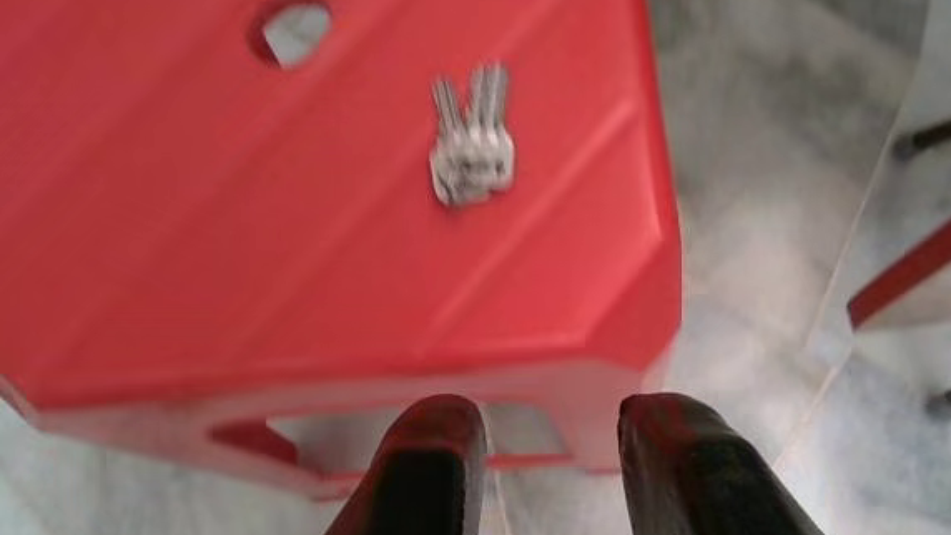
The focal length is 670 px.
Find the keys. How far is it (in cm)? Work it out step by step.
Position in the image: (471, 137)
Edges: (436, 139), (507, 131)
Apparent size = √((507 - 436)² + (139 - 131)²) = 71 px
Real size ≈ 2.5 cm
Depth = focal length × real size / apparent size = 670 × 2.5 / 71 = 23.6 cm
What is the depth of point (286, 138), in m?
0.24
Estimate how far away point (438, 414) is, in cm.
8.7
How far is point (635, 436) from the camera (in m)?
0.10
